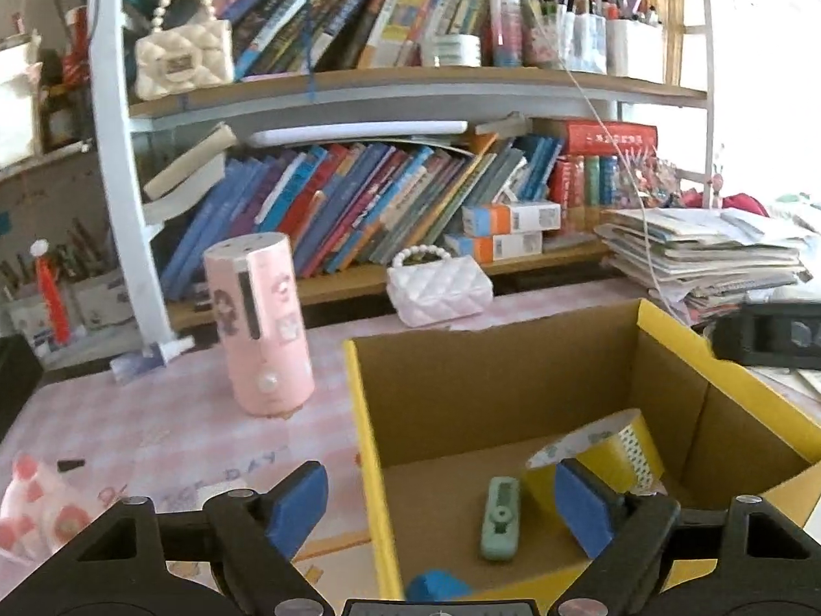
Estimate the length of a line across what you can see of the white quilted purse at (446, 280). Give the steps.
Physical size ≈ 12.9 cm
Edges: (387, 293), (484, 272)
Apparent size = √((484 - 387)² + (293 - 272)²) = 99 px
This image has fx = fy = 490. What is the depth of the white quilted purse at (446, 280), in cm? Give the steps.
Distance = focal length · physical size / apparent size = 490 · 12.9 / 99 = 63.8 cm
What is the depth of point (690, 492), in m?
0.33
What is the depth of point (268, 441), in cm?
41.2
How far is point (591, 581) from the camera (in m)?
0.07
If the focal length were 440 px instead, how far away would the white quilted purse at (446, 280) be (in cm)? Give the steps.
Distance = focal length · physical size / apparent size = 440 · 12.9 / 99 = 57.3 cm
